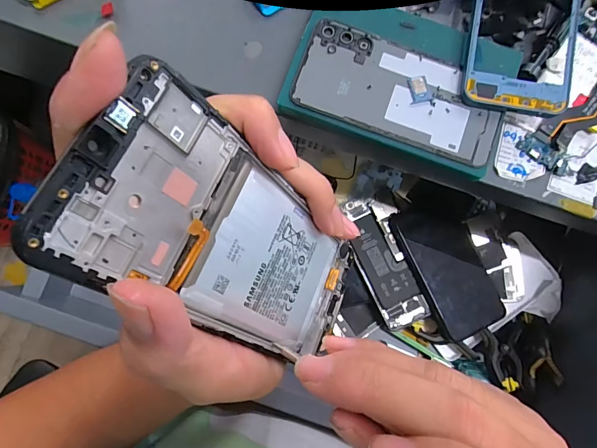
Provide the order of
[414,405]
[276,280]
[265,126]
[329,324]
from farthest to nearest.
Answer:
[329,324] > [276,280] > [265,126] > [414,405]

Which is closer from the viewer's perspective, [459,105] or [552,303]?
[459,105]

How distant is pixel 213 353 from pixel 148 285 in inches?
1.88

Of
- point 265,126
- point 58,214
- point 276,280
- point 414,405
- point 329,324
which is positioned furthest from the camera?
point 329,324

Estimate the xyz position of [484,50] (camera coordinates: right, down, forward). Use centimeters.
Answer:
(14.5, -13.5, 27.5)

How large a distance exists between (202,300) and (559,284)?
17.14 inches

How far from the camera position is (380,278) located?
0.405 m

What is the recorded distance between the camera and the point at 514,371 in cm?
38.5

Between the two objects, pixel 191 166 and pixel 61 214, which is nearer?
pixel 61 214

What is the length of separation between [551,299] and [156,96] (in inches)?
18.30

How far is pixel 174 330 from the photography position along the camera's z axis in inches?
4.26

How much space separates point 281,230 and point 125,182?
7.1 centimetres

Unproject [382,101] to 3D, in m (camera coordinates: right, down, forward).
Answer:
(0.063, -0.093, 0.267)

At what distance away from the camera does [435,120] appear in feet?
0.875

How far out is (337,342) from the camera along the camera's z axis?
16.7cm

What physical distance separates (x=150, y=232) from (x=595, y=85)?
354 mm

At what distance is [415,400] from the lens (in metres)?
0.119

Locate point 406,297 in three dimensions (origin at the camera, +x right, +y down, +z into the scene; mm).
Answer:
(123, 84, 405)

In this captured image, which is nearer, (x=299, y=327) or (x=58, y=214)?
(x=58, y=214)

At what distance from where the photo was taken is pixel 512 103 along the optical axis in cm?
26.2

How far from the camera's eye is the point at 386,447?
11.5cm

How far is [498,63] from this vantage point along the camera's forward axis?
274mm

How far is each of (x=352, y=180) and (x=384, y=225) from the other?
64 millimetres
